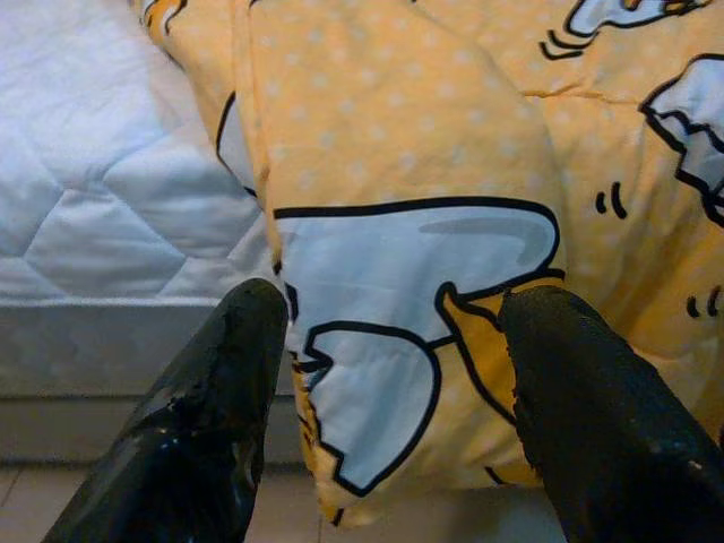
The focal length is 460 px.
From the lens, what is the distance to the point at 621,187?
0.292 m

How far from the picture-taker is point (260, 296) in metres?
0.095

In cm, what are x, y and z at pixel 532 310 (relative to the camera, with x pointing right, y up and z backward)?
(3.5, -0.9, -9.2)

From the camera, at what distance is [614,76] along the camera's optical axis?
0.315 m

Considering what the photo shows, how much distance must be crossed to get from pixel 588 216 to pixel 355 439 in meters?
0.204

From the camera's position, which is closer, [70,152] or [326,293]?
[326,293]

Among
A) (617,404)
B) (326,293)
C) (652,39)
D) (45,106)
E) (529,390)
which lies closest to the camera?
(617,404)

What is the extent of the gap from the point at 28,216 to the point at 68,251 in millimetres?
42

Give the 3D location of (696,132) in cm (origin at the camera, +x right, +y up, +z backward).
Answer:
(21.2, 8.2, -28.6)

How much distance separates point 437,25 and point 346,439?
0.279m

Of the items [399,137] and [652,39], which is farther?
[652,39]

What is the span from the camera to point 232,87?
312mm

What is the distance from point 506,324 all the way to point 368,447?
205 millimetres

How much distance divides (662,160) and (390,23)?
0.657ft

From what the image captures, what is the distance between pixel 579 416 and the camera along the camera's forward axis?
2.77 inches

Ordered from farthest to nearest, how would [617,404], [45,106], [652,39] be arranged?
[45,106] > [652,39] > [617,404]

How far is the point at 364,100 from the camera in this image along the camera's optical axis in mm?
285

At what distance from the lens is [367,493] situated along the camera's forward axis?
287mm

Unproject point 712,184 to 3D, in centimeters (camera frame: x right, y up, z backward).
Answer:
(22.5, 5.0, -29.0)

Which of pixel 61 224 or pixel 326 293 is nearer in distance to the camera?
pixel 326 293

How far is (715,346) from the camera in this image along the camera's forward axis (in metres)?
0.344

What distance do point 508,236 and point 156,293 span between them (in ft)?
0.971

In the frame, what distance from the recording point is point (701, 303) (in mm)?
321
